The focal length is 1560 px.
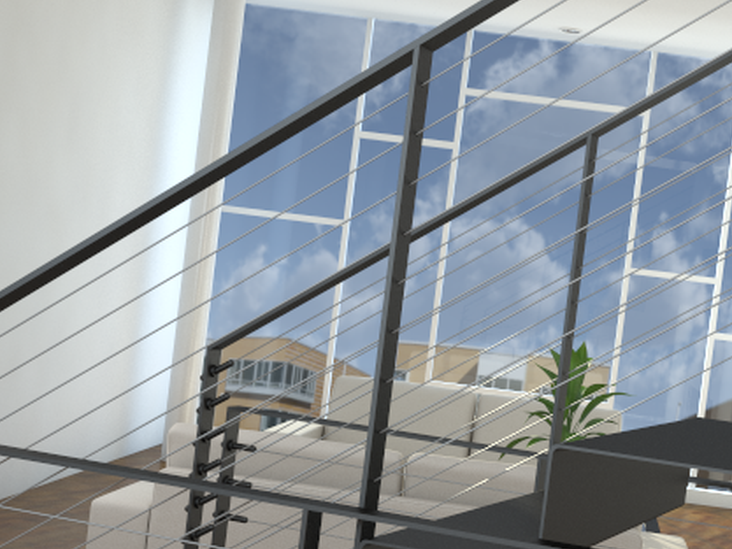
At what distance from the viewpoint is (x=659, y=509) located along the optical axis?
2613 millimetres

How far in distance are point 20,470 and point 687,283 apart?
3.82 meters

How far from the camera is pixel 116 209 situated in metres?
7.06

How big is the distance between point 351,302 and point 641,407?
5.53ft

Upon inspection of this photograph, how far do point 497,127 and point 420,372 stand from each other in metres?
1.41

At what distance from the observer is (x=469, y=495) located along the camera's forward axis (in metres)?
4.06

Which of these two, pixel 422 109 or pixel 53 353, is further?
pixel 53 353

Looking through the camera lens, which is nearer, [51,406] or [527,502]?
[527,502]

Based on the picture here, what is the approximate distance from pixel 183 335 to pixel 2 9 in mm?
2451

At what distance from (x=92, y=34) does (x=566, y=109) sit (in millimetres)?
2949

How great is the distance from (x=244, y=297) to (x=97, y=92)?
2266 millimetres

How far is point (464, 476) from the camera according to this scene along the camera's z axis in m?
4.05

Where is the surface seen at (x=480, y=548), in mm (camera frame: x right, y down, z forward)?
(155, 373, 2101)

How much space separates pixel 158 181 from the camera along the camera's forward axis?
7.69 meters

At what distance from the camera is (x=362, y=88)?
214 cm

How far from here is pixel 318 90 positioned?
8618mm

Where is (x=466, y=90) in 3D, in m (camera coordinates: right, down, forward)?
(0.55, -1.00, 8.49)

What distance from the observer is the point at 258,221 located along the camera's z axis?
340 inches

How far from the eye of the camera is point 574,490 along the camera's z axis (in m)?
2.10

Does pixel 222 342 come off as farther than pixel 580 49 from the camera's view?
No

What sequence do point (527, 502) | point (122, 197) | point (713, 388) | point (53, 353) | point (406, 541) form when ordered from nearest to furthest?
point (406, 541)
point (527, 502)
point (53, 353)
point (122, 197)
point (713, 388)

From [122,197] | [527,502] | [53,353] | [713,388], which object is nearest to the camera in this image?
[527,502]

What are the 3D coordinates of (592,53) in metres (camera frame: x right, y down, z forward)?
(1.23, -1.20, 8.44)
